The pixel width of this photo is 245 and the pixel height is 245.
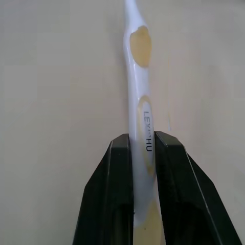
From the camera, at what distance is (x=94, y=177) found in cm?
6.5

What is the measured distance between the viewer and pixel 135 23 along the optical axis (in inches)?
4.41

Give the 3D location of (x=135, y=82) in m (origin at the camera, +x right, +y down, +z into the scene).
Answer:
(0.007, -0.021, 0.102)

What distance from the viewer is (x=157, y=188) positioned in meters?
0.09

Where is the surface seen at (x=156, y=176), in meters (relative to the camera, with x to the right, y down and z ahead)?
(0.015, 0.023, 0.085)

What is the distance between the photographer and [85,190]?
0.209 ft

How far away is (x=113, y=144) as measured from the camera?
74mm

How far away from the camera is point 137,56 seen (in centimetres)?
10.6

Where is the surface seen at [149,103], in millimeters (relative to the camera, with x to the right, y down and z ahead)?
(13, -9, 97)

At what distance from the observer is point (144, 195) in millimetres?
83

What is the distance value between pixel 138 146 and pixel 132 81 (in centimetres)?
3.7

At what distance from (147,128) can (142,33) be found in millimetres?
56

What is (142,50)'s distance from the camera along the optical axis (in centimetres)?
10.8

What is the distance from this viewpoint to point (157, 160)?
0.08 metres
